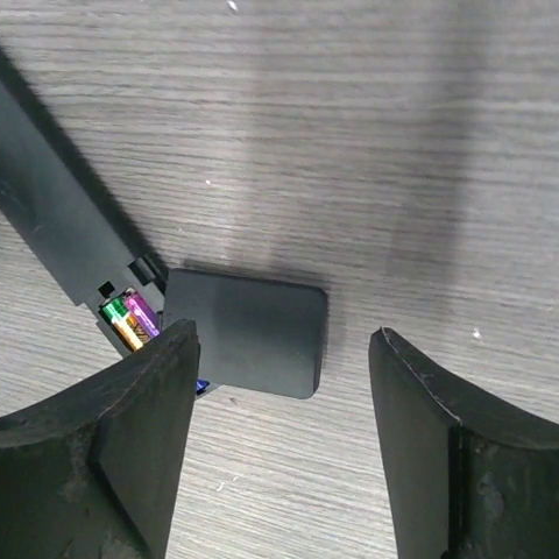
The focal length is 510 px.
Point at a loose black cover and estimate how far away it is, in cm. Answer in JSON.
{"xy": [248, 332], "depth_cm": 17.1}
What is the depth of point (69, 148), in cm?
17.5
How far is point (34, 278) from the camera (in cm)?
20.9
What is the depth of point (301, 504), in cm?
20.9
